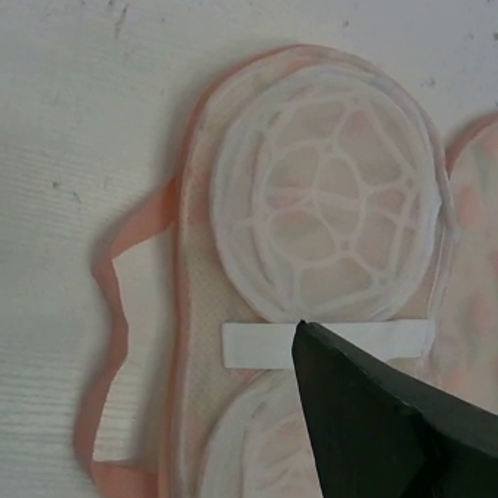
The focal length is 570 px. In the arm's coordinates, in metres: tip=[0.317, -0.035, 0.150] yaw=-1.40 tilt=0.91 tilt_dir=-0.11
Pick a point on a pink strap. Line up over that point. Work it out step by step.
Pink strap: pixel (103, 271)
Spot straight below the gripper: (48, 288)
Error right in the picture: about 0.028 m
Error up in the picture: about 0.008 m
Picture right, in the arm's axes = (cos(yaw), sin(yaw)) = (cos(-1.40), sin(-1.40)) = (0.170, -0.985)
Picture up, in the arm's axes = (-sin(yaw), cos(yaw)) = (0.985, 0.170)
Move = error right * picture right + error up * picture up = 0.028 * (0.170, -0.985) + 0.008 * (0.985, 0.170) = (0.013, -0.026) m
Goal = tip + move = (0.317, -0.035) + (0.013, -0.026) = (0.330, -0.061) m
Length of the move = sqrt(0.013^2 + (-0.026)^2) = 0.029 m
Lined up already (within 0.02 m)? 0.029 >= 0.02, so no
